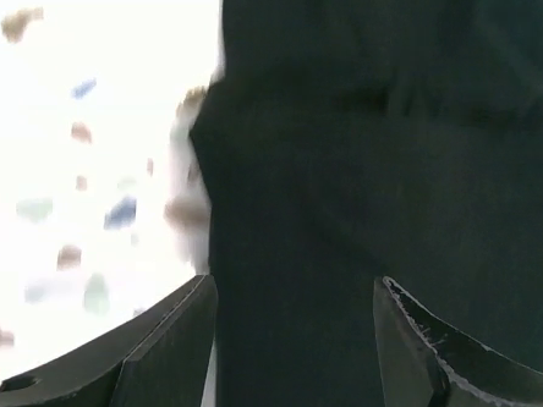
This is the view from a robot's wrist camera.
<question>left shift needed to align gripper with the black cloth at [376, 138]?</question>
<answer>No.</answer>
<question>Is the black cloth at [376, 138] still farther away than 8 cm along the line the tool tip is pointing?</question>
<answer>Yes.</answer>
